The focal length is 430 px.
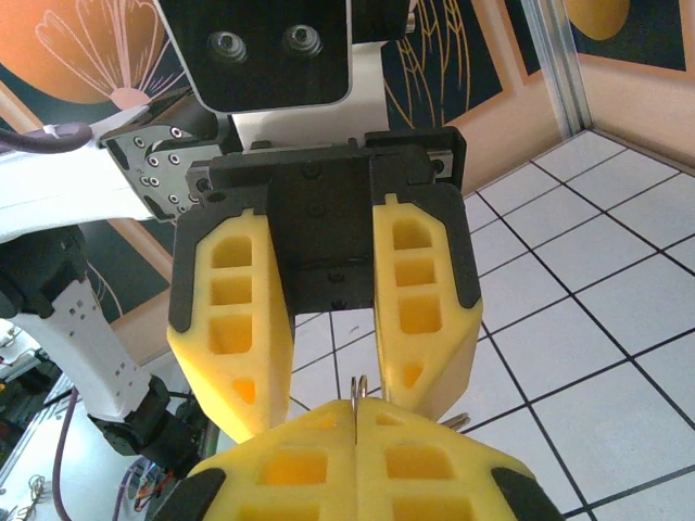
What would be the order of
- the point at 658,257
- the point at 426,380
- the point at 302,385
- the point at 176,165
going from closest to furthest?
the point at 426,380 → the point at 176,165 → the point at 658,257 → the point at 302,385

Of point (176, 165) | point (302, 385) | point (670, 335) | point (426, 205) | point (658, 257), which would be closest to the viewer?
point (426, 205)

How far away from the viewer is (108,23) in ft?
1.985

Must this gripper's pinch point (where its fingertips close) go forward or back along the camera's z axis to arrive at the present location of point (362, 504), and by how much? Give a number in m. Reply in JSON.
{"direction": "back", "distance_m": 0.037}

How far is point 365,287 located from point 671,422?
32.3 cm

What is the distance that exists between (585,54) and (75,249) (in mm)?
722

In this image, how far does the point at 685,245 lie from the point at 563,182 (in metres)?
0.211

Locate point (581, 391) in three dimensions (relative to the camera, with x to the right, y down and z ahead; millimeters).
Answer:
(215, 116, 391)

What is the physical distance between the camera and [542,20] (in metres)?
0.643

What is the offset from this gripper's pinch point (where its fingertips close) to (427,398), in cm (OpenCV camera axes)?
(1.6, -0.4, 0.5)

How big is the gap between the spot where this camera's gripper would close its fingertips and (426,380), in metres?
0.018

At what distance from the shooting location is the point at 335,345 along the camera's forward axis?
0.625m

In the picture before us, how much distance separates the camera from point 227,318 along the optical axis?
108mm

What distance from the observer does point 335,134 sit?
17.0 cm

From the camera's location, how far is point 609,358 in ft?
1.310

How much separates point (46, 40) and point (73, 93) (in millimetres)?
73

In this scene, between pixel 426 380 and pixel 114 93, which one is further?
pixel 114 93

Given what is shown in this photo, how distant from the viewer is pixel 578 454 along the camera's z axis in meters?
0.354

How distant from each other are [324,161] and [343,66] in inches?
1.14

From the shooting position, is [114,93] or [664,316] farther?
[114,93]

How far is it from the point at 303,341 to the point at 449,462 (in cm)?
61.9

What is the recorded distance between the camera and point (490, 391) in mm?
440

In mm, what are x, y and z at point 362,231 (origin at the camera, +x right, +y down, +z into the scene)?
(5, -12, 153)

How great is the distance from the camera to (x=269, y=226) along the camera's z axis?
0.128 metres

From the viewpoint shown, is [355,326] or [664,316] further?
[355,326]

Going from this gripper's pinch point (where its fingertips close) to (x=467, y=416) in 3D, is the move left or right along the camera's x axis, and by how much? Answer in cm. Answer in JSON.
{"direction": "right", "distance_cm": 11.9}

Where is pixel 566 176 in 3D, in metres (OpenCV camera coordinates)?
(0.326, -0.132, 0.635)
